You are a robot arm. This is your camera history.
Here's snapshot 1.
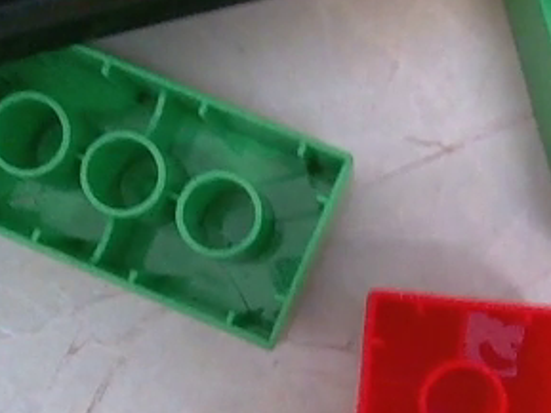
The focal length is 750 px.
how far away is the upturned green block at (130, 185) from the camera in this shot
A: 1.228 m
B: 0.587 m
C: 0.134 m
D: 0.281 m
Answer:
C
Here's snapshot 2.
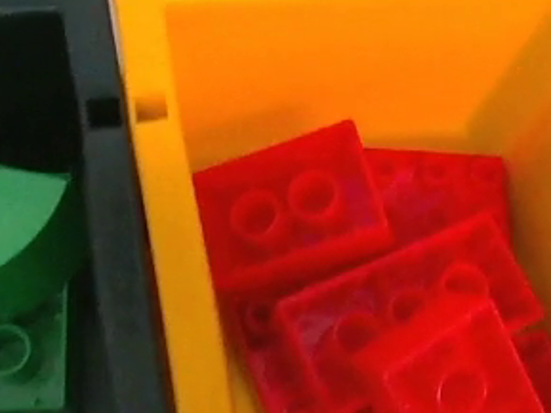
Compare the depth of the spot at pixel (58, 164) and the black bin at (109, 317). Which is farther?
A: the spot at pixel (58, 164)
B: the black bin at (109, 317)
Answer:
A
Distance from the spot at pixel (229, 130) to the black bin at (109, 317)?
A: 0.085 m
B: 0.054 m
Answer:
A
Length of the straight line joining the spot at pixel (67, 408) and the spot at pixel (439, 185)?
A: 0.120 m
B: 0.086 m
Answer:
A
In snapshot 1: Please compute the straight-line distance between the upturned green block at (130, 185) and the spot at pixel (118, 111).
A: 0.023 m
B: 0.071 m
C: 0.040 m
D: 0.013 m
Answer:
D
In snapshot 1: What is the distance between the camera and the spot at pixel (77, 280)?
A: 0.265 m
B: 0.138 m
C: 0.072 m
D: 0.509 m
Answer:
B
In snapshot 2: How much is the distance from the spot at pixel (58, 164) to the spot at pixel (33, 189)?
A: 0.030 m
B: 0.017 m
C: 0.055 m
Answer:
C
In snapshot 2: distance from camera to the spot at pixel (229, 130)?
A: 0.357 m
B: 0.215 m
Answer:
B
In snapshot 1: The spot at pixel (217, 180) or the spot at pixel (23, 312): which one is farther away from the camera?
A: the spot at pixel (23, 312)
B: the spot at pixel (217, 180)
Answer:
A
